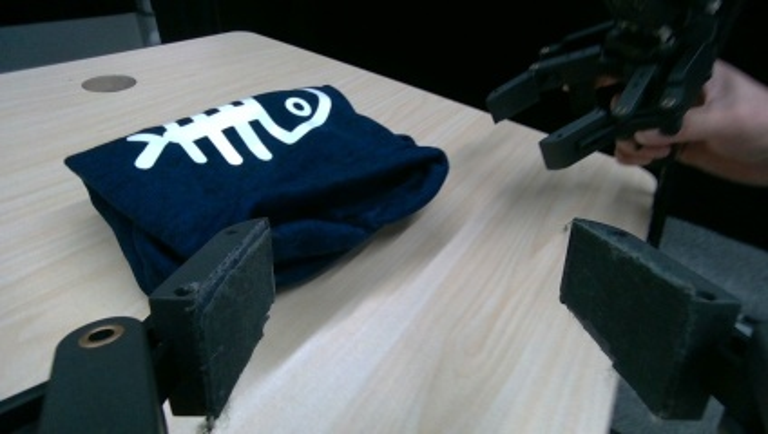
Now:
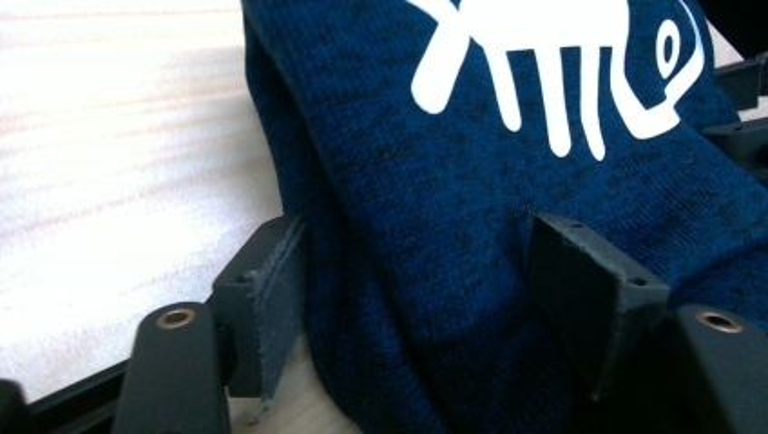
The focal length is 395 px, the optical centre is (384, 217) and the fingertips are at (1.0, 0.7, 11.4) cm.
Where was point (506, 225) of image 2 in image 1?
[204, 191]
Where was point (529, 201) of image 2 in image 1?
[220, 183]
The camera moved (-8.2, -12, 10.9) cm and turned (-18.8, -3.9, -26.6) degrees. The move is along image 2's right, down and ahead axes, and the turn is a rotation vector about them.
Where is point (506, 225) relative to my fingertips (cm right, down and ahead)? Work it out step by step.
In image 1: (204, 191)
Lens distortion: small
Corrected for the turn = (204, 191) rotated by (18.8, 3.9, 26.6) degrees = (281, -22)
Parallax in y = -22 - 225 = -247 px
Pixels from centre = -22 - 217 = -239 px
Depth = (focal length · move down - pixels from centre · move ahead) / parallax = (395 · (-12) - (-239) · 10.9) / (-247) = (-4740 - (-2605.1)) / (-247) = -2134.9 / (-247) = 8.6 cm
Right of the camera = (x - centre x) · depth / focal length = (506 - 384) · 8.6 / 395 = 2.7 cm
Down from the camera = (y - centre y) · depth / focal length = (225 - 217) · 8.6 / 395 = 0.2 cm
From the fingertips = (right, down, depth) - fingertips = (2.7, 0.2, 8.6) - (1.0, 0.7, 11.4) = (1.7, -0.5, -2.8) cm
Between the fingers? maybe
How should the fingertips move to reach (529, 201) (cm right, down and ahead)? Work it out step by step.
In image 1: (220, 183)
Lens distortion: small
Corrected for the turn = (220, 183) rotated by (18.8, 3.9, 26.6) degrees = (300, -23)
Parallax in x = 300 - 529 = -229 px
Pixels from centre = 300 - 384 = -84 px
Depth = (focal length · move right - pixels from centre · move ahead) / parallax = (395 · (-8.2) - (-84) · 10.9) / (-229) = (-3239 - (-915.6)) / (-229) = -2323.4 / (-229) = 10.1 cm
Right of the camera = (x - centre x) · depth / focal length = (529 - 384) · 10.1 / 395 = 3.7 cm
Down from the camera = (y - centre y) · depth / focal length = (201 - 217) · 10.1 / 395 = -0.4 cm
From the fingertips = (right, down, depth) - fingertips = (3.7, -0.4, 10.1) - (1.0, 0.7, 11.4) = (2.7, -1.1, -1.3) cm
Between the fingers? maybe
